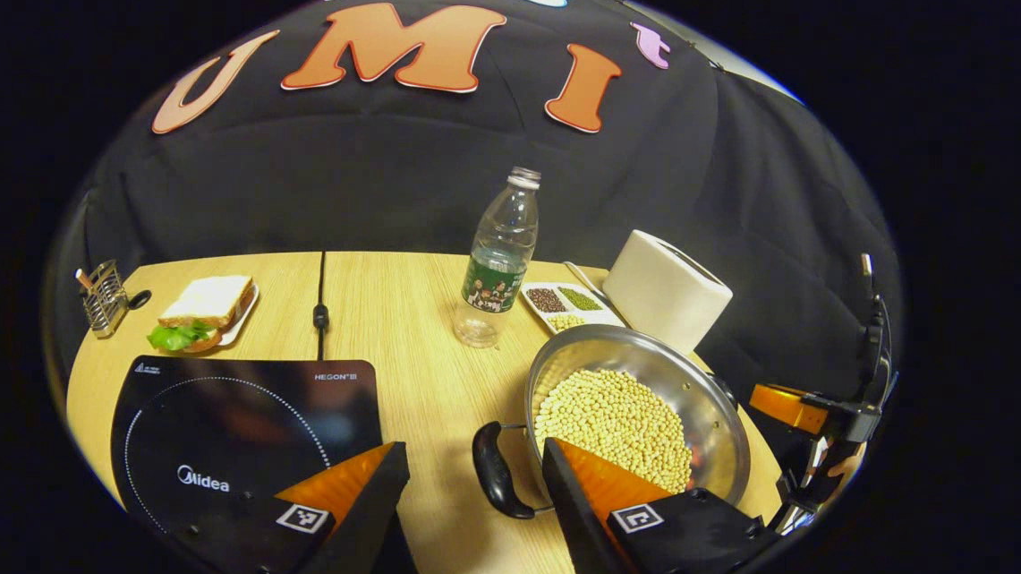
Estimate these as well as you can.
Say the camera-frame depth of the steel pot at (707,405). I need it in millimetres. 254 mm
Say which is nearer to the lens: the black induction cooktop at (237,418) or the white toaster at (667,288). the black induction cooktop
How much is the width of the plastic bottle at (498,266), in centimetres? 6.1 cm
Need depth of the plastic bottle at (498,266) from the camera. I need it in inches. 11.2 in
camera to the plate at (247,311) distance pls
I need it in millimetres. 286 mm
